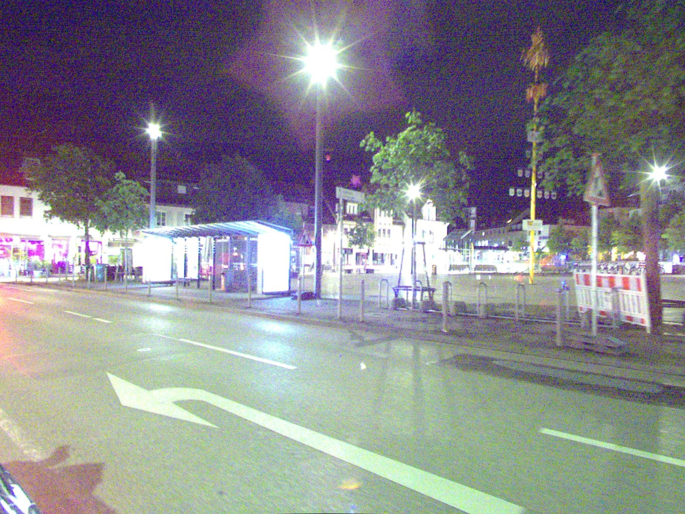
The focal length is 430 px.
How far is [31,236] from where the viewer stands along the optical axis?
33.2 m

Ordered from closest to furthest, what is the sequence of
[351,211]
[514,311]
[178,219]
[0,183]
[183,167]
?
[514,311], [0,183], [178,219], [183,167], [351,211]

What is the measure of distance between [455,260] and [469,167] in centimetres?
3655

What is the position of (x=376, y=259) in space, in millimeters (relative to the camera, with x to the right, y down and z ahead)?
(5141, 399, 65112)

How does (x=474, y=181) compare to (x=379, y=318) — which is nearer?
(x=379, y=318)

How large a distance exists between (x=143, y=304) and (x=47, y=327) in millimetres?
5206

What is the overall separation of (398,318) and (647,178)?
5733 millimetres

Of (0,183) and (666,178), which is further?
(0,183)

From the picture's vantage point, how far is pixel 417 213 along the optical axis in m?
12.2

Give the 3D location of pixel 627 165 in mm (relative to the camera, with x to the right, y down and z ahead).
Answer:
(5406, -1674, 8248)

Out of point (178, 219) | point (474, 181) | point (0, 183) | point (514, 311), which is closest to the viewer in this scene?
point (514, 311)

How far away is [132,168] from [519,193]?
1367 inches

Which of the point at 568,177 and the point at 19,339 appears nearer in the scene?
the point at 19,339

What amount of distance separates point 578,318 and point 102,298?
15557 millimetres

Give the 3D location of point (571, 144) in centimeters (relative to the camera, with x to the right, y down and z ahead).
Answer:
(467, -223, 883)

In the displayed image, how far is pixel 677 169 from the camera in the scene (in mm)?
9053

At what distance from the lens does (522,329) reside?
27.7 ft

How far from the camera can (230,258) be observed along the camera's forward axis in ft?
58.3

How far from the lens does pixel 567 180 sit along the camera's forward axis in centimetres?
928

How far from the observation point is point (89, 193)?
25646 millimetres

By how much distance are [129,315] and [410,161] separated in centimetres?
842

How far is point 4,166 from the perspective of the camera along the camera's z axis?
33.2m

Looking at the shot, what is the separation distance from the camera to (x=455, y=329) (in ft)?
27.9
